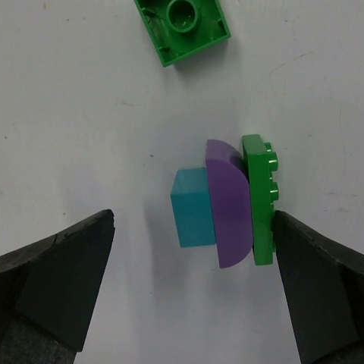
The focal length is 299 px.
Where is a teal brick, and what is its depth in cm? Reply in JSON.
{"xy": [195, 207], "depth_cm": 14.7}
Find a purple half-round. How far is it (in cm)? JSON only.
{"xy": [228, 203], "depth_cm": 14.4}
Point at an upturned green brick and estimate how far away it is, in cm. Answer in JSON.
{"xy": [182, 26], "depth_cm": 12.9}
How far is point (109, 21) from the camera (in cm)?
14.5
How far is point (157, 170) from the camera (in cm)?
17.5
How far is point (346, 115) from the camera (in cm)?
15.4
